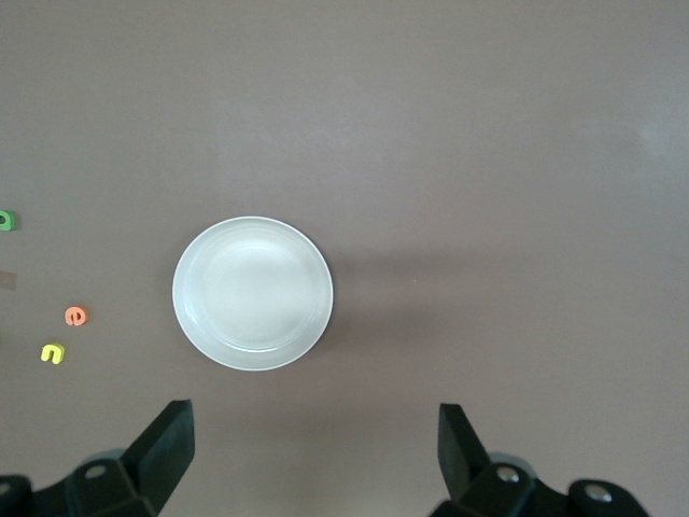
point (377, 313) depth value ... 0.557 metres
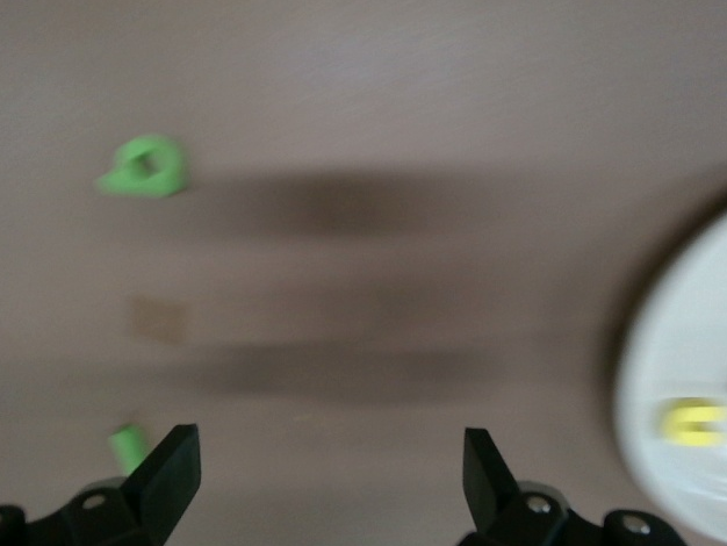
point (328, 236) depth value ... 0.212 metres
